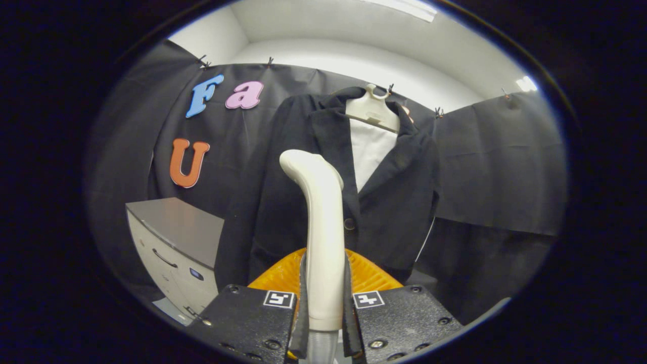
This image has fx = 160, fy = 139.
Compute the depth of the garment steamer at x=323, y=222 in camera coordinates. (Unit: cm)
approx. 11.9 cm

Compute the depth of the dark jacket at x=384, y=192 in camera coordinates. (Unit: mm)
approx. 286 mm

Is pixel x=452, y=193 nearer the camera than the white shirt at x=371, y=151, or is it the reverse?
the white shirt at x=371, y=151

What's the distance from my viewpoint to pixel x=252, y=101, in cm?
approx. 69.3 cm

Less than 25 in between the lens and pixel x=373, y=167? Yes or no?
yes

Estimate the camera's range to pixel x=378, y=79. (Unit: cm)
approx. 80.2 cm

